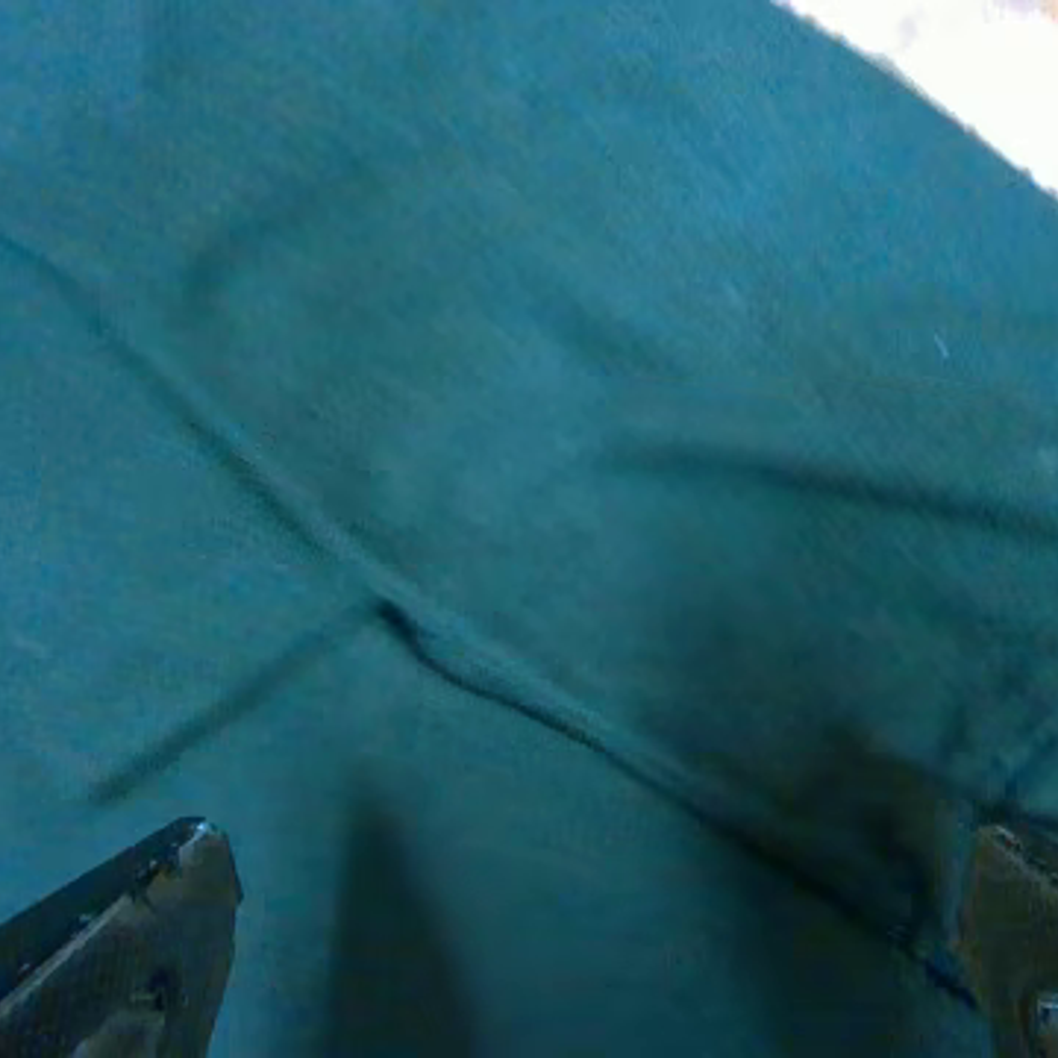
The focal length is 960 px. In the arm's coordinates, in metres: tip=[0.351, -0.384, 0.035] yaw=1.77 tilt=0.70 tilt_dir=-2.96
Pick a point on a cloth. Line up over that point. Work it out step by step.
Cloth: pixel (433, 439)
Where the gripper would land: (593, 856)
Error right in the image ≈ -0.022 m
Error up in the image ≈ 0.053 m
Image right, in the arm's axes = (cos(yaw), sin(yaw)) = (cos(1.77), sin(1.77)) = (-0.198, 0.980)
Image up, in the arm's axes = (-sin(yaw), cos(yaw)) = (-0.980, -0.198)
Move = error right * image right + error up * image up = -0.022 * (-0.198, 0.980) + 0.053 * (-0.980, -0.198) = (-0.048, -0.032) m
Target = tip + move = (0.351, -0.384) + (-0.048, -0.032) = (0.303, -0.416) m
Distance to move = sqrt((-0.048)^2 + (-0.032)^2) = 0.058 m
Lined up before moving (within 0.02 m)? 0.058 >= 0.02, so no
